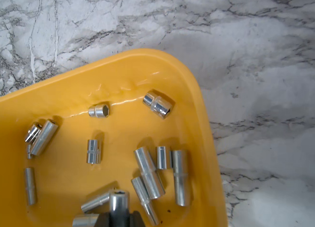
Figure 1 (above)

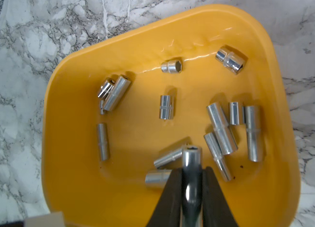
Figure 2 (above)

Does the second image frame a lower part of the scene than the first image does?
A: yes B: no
A

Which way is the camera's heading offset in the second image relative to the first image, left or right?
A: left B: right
A

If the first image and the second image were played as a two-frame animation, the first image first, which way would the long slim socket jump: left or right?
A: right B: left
A

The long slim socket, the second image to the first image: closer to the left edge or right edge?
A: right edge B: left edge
B

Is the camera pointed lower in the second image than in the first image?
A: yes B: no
A

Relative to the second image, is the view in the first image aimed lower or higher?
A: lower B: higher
B

